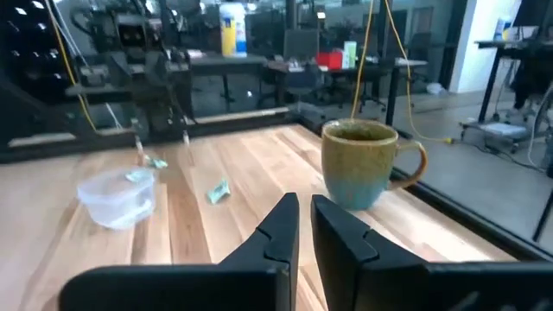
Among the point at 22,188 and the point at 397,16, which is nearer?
the point at 22,188

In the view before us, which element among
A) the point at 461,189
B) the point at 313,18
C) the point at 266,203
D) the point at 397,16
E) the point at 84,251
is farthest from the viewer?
the point at 397,16

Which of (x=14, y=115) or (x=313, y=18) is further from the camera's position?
(x=313, y=18)

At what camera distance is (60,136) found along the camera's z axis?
675 mm

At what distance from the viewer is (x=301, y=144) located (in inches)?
25.78

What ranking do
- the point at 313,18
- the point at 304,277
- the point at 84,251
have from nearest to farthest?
the point at 304,277, the point at 84,251, the point at 313,18

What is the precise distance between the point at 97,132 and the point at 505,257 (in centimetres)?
78.8

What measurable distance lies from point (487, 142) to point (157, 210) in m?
3.502

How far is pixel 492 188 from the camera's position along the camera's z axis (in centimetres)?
211.1

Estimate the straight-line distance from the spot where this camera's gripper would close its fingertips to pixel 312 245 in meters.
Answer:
0.253

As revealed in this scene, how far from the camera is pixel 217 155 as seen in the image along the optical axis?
0.604m

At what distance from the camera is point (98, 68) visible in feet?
1.560

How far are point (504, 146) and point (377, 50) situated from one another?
69.99 inches

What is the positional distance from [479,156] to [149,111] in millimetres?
2963

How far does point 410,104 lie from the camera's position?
4.302m

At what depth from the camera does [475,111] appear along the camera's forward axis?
3.970 meters

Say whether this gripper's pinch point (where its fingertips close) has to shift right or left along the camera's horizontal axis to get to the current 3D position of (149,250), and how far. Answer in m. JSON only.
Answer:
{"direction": "left", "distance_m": 0.171}

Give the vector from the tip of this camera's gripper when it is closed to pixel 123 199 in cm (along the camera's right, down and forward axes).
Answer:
(-21.3, 3.6, 24.9)

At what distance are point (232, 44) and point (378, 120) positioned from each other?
272.6 cm

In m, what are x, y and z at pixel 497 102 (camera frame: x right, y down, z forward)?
(2.538, -0.640, 3.274)

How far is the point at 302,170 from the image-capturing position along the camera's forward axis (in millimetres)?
534

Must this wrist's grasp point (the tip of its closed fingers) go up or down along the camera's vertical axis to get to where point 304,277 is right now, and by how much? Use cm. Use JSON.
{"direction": "down", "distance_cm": 11.1}

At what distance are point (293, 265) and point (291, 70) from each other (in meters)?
2.748

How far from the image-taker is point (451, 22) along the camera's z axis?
425.8 cm

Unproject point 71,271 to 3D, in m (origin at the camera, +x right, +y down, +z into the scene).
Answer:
(-0.234, 0.128, 0.308)

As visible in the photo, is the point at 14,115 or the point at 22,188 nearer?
the point at 22,188

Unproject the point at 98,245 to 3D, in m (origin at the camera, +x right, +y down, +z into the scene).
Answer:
(-0.227, 0.111, 0.346)
